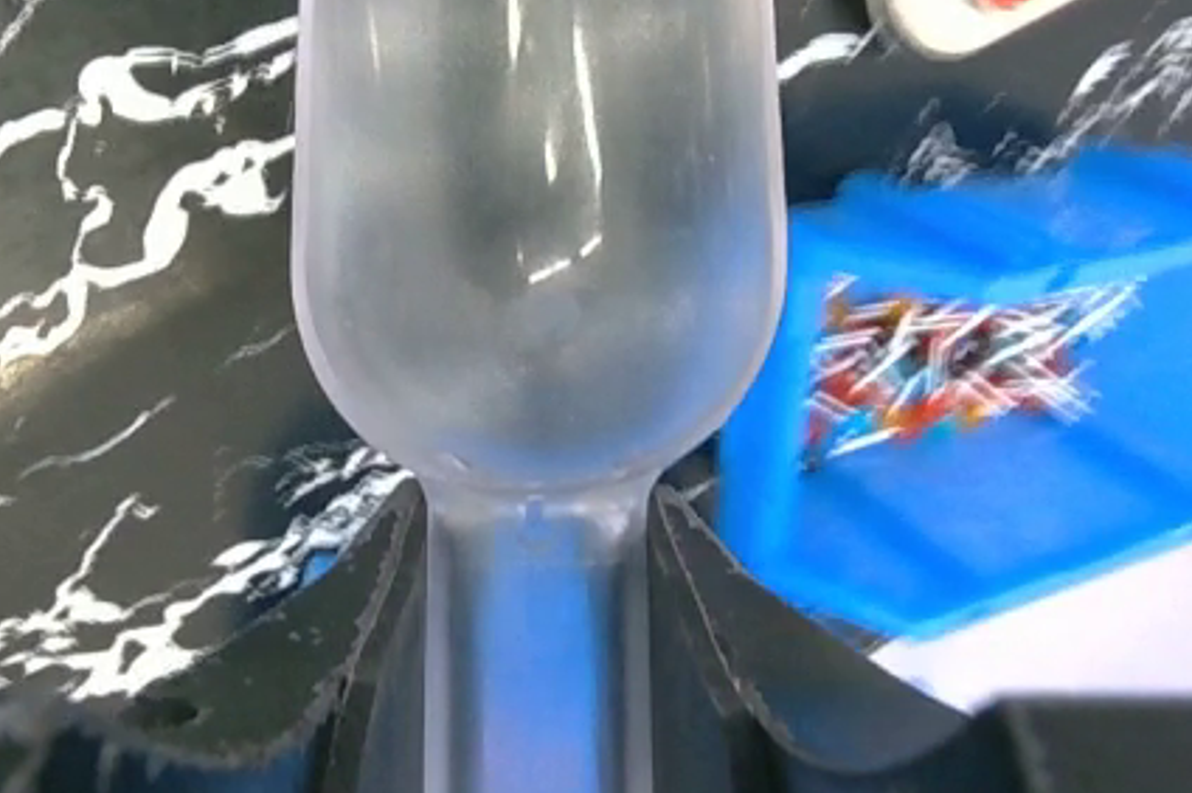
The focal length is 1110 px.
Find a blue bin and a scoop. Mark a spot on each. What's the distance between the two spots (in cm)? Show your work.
Blue bin: at (923, 535), depth ≈ 47.3 cm
Scoop: at (535, 223), depth ≈ 11.6 cm
Difference in the image plane ≈ 18.7 cm
Depth difference = 47.3 − 11.6 = 35.7 cm
Distance = √(difference in the image plane² + depth difference²) = √(18.7² + 35.7²) = 40.3 cm
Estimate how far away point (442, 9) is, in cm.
11.6
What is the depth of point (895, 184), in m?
0.471
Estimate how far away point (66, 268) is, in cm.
33.8
